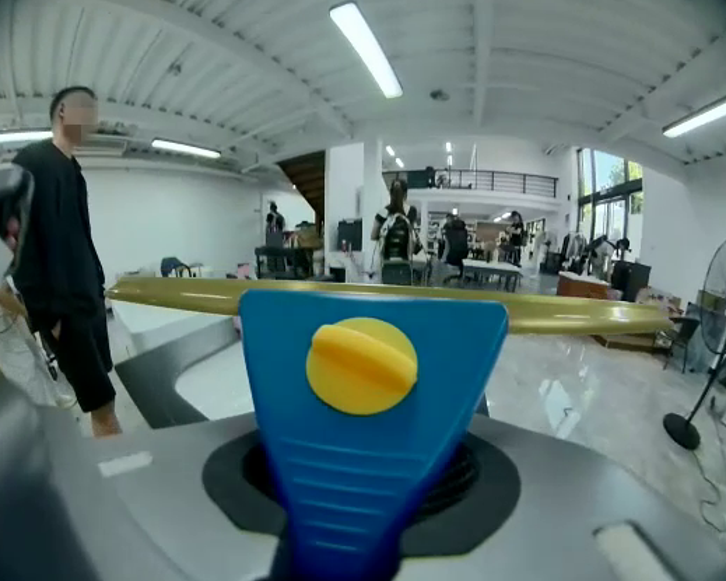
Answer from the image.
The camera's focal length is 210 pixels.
Which would the camera see as farther away: the spot at pixel (221,128) or the spot at pixel (515,275)?
Answer:
the spot at pixel (221,128)
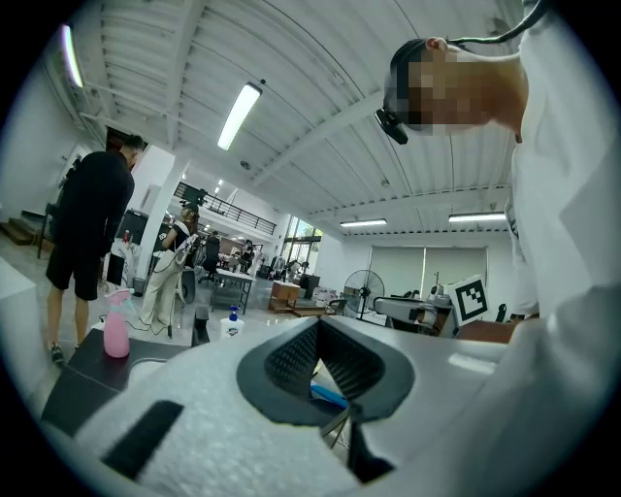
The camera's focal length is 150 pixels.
Which would the camera see as farther away: the spot at pixel (311,243) or the spot at pixel (349,208)?
Answer:
the spot at pixel (311,243)
